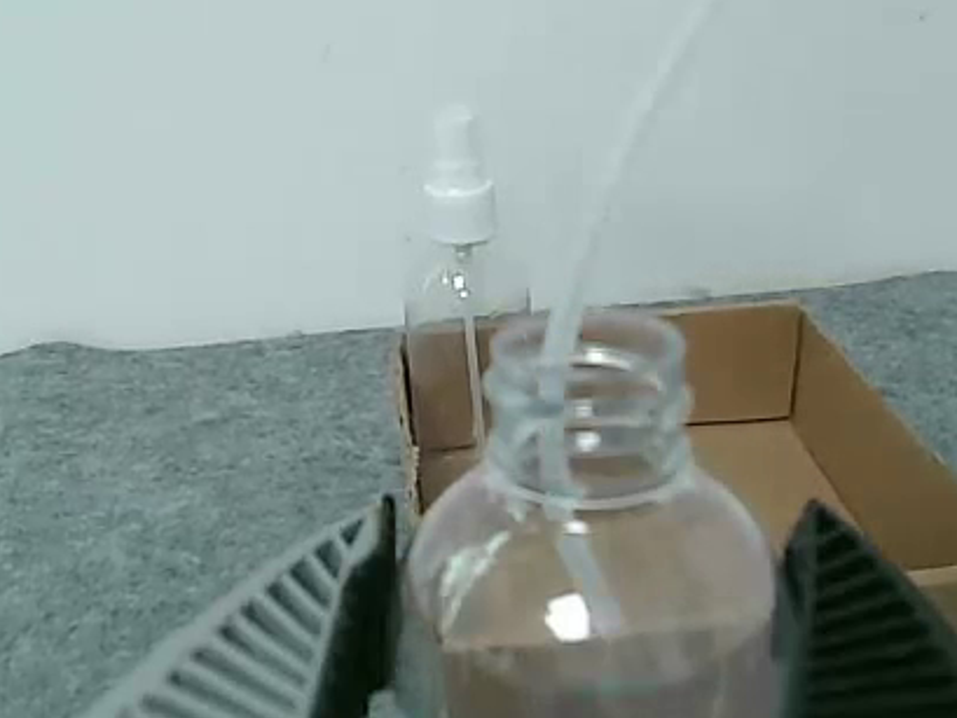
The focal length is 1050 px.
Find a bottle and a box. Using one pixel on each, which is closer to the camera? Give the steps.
Bottle: at (588, 674), depth ~ 11.1 cm
Box: at (792, 426), depth ~ 49.8 cm
Depths: 11.1 < 49.8
Closer to the camera: bottle
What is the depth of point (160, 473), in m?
0.492
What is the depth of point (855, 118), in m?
0.572
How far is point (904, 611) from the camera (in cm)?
10.6
